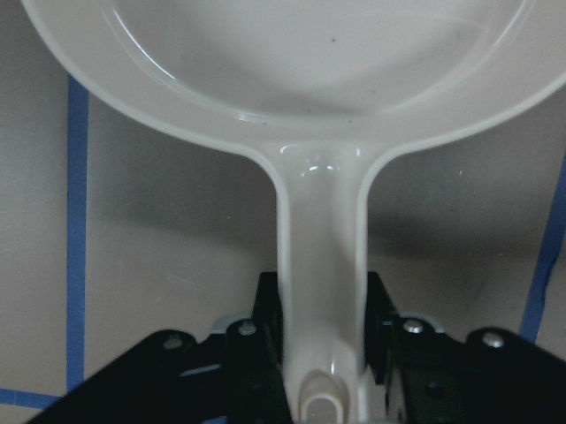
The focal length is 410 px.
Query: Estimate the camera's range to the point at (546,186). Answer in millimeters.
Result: 202 millimeters
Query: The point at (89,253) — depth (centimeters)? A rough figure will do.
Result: 21 centimeters
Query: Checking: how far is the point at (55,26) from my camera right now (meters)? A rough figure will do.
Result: 0.13 meters
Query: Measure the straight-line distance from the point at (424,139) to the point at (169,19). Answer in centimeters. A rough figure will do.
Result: 11 centimeters
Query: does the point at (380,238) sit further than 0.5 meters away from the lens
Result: no
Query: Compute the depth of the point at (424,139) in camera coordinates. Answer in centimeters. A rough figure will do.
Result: 13 centimeters
